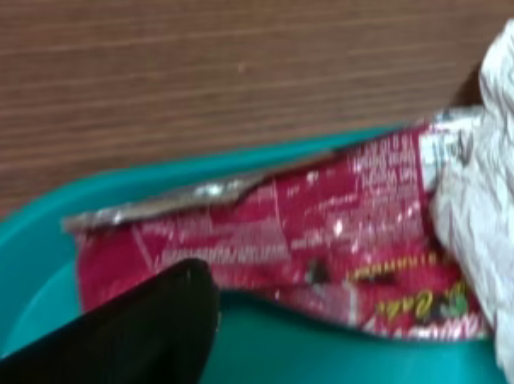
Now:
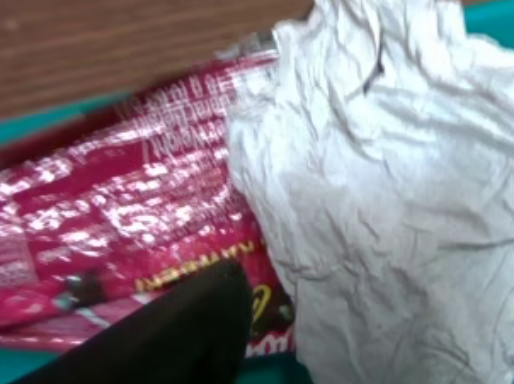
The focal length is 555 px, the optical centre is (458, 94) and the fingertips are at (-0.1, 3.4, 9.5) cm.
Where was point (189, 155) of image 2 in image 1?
[383, 189]
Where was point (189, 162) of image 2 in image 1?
[383, 193]
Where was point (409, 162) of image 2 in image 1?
out of view
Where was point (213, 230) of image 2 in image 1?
[392, 244]
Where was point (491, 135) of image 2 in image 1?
out of view
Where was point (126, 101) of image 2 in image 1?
[351, 146]
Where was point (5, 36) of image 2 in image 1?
[237, 76]
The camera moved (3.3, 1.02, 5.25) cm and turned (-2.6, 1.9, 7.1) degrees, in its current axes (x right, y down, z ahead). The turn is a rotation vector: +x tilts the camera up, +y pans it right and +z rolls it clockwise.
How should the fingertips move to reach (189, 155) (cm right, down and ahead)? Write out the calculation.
In image 1: (383, 189)
Lens distortion: small
Corrected for the turn = (383, 189) rotated by (2.6, -1.9, -7.1) degrees = (376, 173)
Shift in x = 376 - 189 = 187 px
Pixels from centre = 376 - 458 = -82 px
Depth = (focal length * move right - pixels from centre * move ahead) / shift = (555 * 3.3 - (-82) * 5.25) / 187 = (1831.5 - (-430.5)) / 187 = 2262 / 187 = 12.1 cm
Right of the camera = (x - centre x) * depth / focal length = (189 - 458) * 12.1 / 555 = -5.9 cm
Down from the camera = (y - centre y) * depth / focal length = (155 - 94) * 12.1 / 555 = 1.3 cm
From the fingertips = (right, down, depth) - fingertips = (-5.9, 1.3, 12.1) - (-0.1, 3.4, 9.5) = (-5.8, -2.1, 2.6) cm
Would closing now pinch that exact spot? no
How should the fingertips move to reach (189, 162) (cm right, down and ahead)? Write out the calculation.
In image 1: (383, 193)
Lens distortion: small
Corrected for the turn = (383, 193) rotated by (2.6, -1.9, -7.1) degrees = (376, 177)
Shift in x = 376 - 189 = 187 px
Pixels from centre = 376 - 458 = -82 px
Depth = (focal length * move right - pixels from centre * move ahead) / shift = (555 * 3.3 - (-82) * 5.25) / 187 = (1831.5 - (-430.5)) / 187 = 2262 / 187 = 12.1 cm
Right of the camera = (x - centre x) * depth / focal length = (189 - 458) * 12.1 / 555 = -5.9 cm
Down from the camera = (y - centre y) * depth / focal length = (162 - 94) * 12.1 / 555 = 1.5 cm
From the fingertips = (right, down, depth) - fingertips = (-5.9, 1.5, 12.1) - (-0.1, 3.4, 9.5) = (-5.8, -1.9, 2.6) cm
Would closing now pinch that exact spot? no
